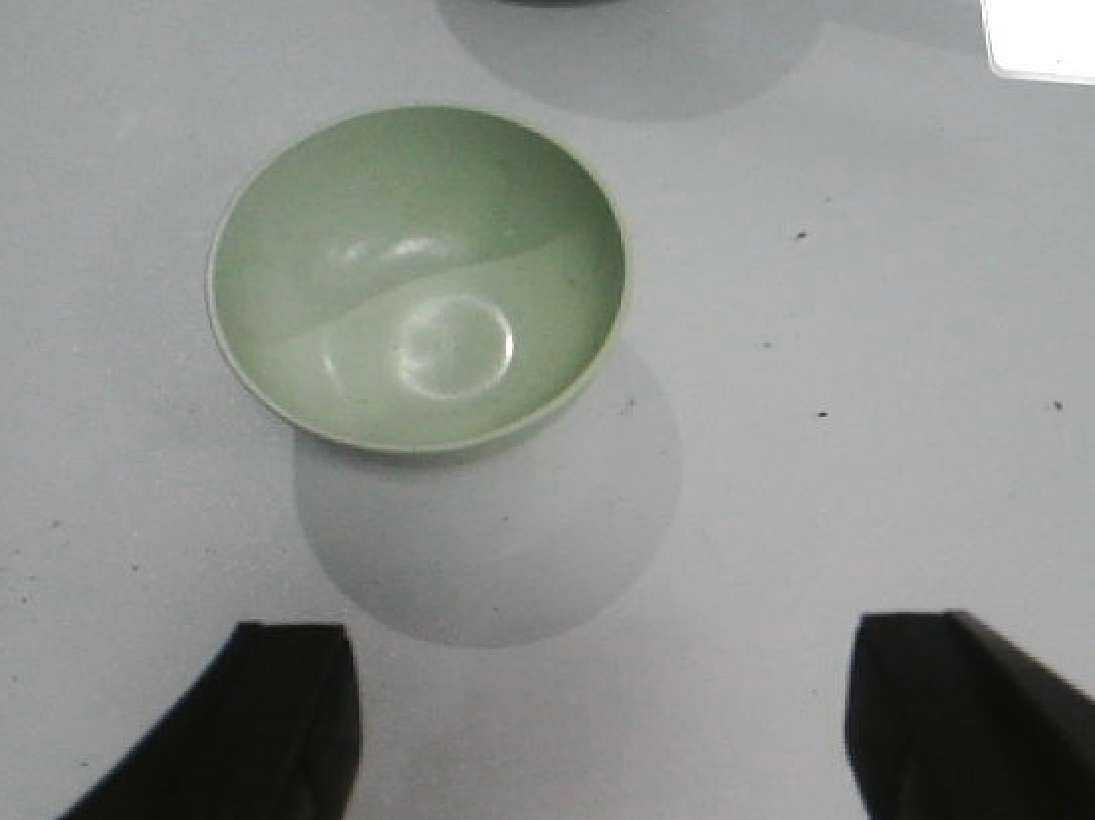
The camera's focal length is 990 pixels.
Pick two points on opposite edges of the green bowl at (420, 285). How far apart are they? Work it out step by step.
Physical size ~ 13.5 cm
Edges: (208, 282), (626, 282)
Size in pixels = 626 - 208 = 418 px
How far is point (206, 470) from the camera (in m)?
0.348
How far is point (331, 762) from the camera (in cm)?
9.7
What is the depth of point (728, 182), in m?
0.411
